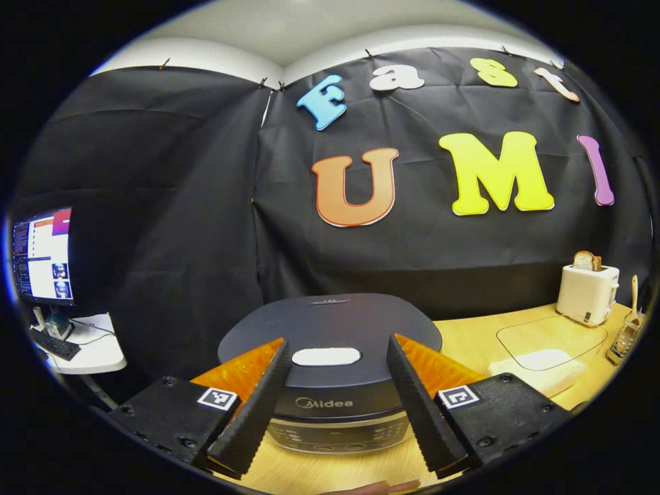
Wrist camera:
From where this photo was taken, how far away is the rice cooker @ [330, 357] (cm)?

14 centimeters, roughly.

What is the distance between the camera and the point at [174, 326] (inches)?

Approximately 24 inches.

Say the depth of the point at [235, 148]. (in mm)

Somewhere near 790 millimeters.

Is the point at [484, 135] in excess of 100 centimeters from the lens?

no

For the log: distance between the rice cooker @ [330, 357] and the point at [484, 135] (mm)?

roughly 713 millimeters

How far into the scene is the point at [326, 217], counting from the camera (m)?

Maybe 0.69 meters.

